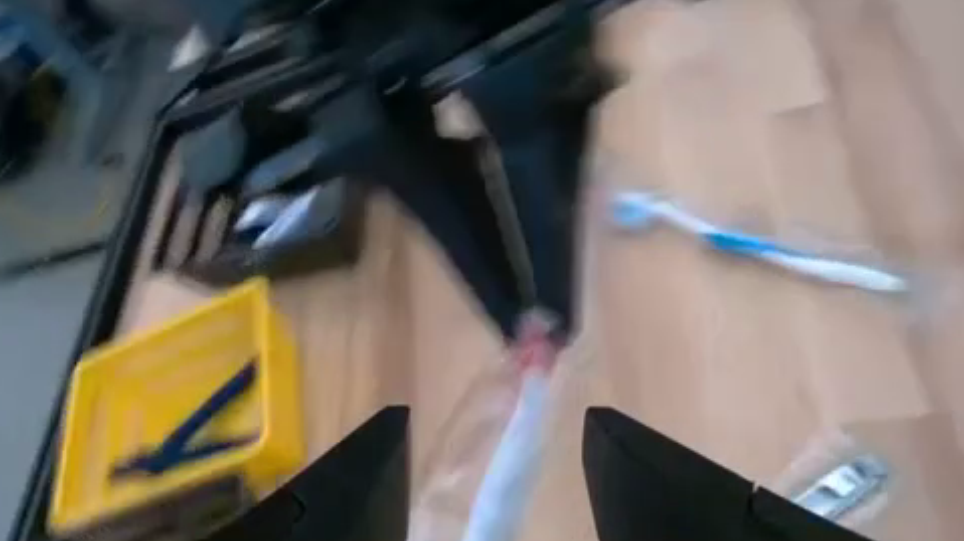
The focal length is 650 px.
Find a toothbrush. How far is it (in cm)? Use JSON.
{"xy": [640, 210], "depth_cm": 36.8}
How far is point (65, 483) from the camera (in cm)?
38.7
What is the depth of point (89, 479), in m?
0.401
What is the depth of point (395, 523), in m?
0.091
